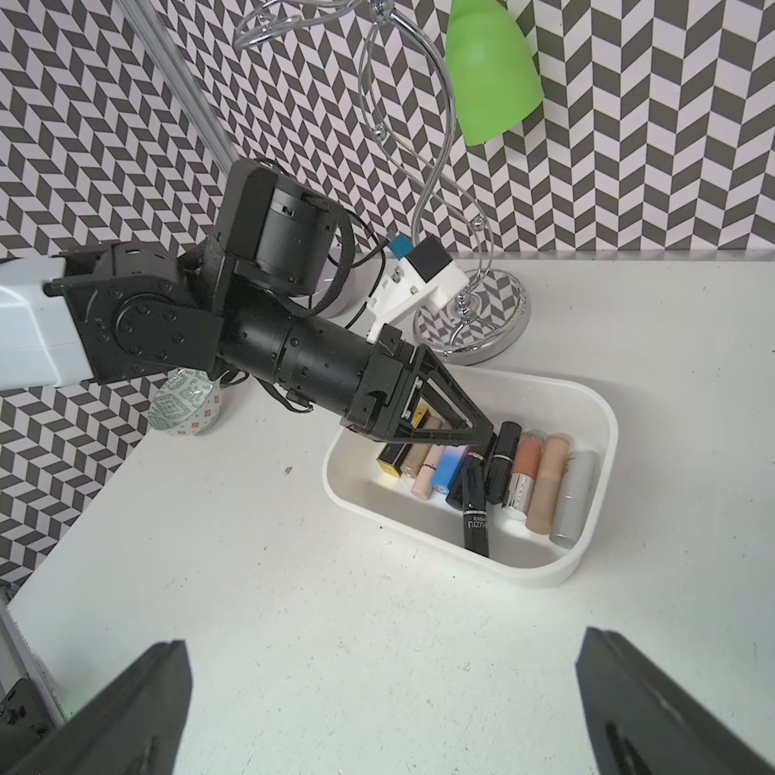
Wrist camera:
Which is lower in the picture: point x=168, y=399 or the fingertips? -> The fingertips.
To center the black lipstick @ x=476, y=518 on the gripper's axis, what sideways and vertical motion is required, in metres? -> Right by 0.100 m; down by 0.160 m.
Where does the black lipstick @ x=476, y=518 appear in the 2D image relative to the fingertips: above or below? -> Above.
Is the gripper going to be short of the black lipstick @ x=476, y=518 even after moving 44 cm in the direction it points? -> No.
